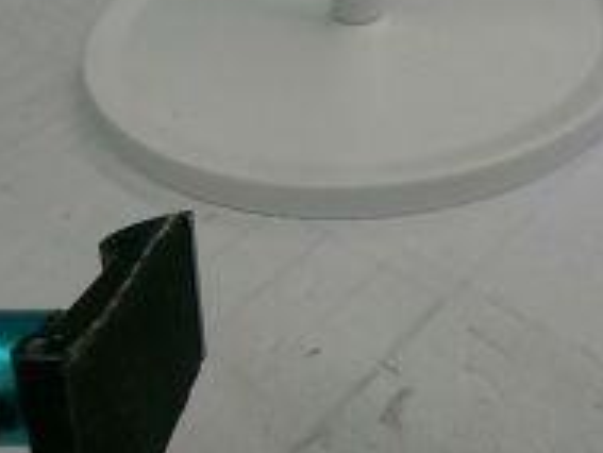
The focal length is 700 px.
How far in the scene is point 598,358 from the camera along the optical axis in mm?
156

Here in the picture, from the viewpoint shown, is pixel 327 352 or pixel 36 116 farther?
pixel 36 116

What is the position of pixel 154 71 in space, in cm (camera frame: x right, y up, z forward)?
(-5.1, 5.4, 24.9)

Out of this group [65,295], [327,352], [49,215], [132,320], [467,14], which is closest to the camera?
[132,320]

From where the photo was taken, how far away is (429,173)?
0.193 m

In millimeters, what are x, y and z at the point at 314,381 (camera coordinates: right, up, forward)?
(3, -36, 162)

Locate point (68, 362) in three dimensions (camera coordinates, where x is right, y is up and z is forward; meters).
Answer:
(-0.022, -0.013, 0.067)

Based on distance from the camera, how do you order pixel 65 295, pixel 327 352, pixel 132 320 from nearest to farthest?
pixel 132 320 → pixel 327 352 → pixel 65 295

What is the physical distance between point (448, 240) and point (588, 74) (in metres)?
0.082

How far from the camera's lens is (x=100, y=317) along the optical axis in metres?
0.075

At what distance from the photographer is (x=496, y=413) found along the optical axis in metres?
0.150

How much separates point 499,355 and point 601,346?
0.96 inches

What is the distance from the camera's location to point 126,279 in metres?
0.083

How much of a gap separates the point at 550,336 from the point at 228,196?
0.099m

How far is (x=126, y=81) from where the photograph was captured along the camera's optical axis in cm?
24.6

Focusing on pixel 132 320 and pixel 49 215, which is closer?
pixel 132 320

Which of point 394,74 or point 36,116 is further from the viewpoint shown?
point 36,116

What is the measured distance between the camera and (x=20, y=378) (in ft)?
0.225

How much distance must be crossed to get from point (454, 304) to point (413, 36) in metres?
0.117

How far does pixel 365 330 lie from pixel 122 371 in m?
0.099

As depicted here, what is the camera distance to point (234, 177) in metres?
0.202

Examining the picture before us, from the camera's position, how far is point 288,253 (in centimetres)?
19.3

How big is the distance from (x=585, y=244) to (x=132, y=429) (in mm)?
142
